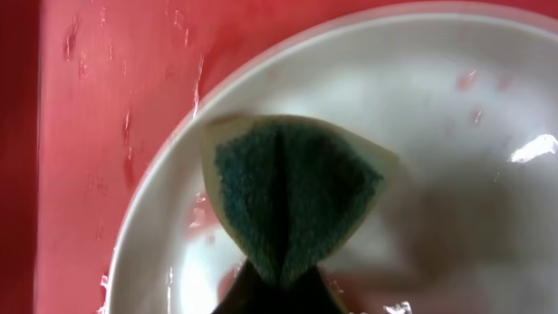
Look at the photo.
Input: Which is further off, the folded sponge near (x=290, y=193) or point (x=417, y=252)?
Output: Point (x=417, y=252).
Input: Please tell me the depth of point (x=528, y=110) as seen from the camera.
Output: Maybe 3.7 inches.
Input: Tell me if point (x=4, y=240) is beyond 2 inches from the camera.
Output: yes
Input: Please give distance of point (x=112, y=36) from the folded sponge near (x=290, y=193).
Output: Looks like 2.9 inches.
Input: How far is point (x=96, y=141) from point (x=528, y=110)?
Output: I get 5.6 inches.
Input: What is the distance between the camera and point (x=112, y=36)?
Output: Depth: 3.6 inches.
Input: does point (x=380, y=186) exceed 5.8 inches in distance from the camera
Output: no
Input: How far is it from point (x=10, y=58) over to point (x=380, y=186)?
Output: About 4.6 inches, straight-line.
